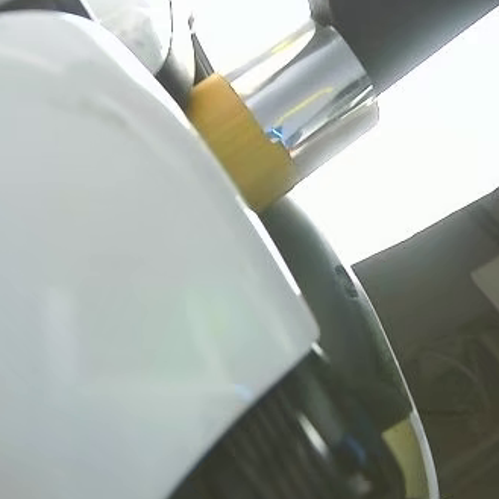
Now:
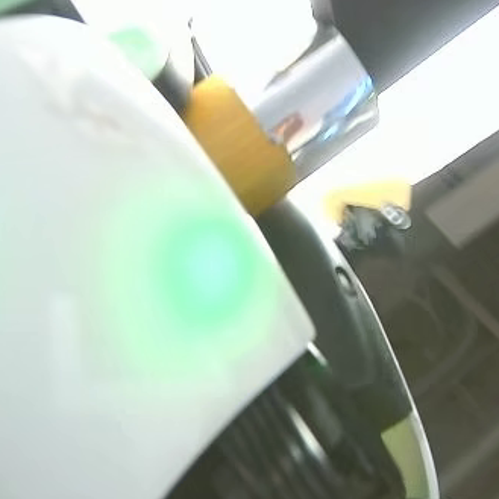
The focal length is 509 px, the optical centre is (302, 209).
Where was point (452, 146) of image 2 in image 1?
[425, 219]
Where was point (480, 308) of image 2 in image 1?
out of view
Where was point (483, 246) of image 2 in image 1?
out of view
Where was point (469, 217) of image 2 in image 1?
out of view
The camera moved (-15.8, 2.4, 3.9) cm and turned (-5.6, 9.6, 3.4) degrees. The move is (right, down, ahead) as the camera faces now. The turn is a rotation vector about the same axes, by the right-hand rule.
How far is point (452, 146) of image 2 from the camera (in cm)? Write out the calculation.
In image 1: (425, 219)
Lens distortion: small
Without the rotation = (425, 219) rotated by (5.6, -9.6, -3.4) degrees = (337, 165)
Parallax in x = 337 - 452 = -115 px
Pixels from centre = 337 - 302 = 35 px
Depth = (focal length * move right - pixels from centre * move ahead) / parallax = (509 * (-15.8) - 35 * 3.9) / (-115) = (-8042.2 - 136.5) / (-115) = -8178.7 / (-115) = 71.1 cm
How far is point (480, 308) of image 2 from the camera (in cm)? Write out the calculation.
In image 1: out of view, so can't triangulate
Estimated depth: about 207.5 cm
